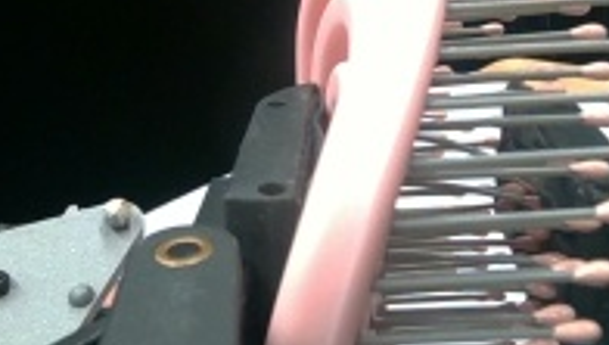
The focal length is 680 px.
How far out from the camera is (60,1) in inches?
43.60

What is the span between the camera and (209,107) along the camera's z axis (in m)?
1.30

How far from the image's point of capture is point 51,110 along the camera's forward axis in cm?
115.5

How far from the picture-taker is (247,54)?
1.31 metres

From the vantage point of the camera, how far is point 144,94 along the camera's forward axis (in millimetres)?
1228

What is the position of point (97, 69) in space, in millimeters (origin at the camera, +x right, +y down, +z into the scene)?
(-351, -178, 1172)

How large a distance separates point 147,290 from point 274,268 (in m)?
0.01

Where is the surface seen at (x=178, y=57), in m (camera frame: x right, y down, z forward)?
(-0.228, -0.212, 1.240)

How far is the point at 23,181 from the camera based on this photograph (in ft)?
3.84

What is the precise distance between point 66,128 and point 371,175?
1185 mm

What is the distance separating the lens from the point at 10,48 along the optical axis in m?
1.09

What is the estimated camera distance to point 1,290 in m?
0.15

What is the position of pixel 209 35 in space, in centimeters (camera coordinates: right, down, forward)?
(-17.5, -25.7, 125.8)

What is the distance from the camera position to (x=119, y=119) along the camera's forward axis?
1220 mm
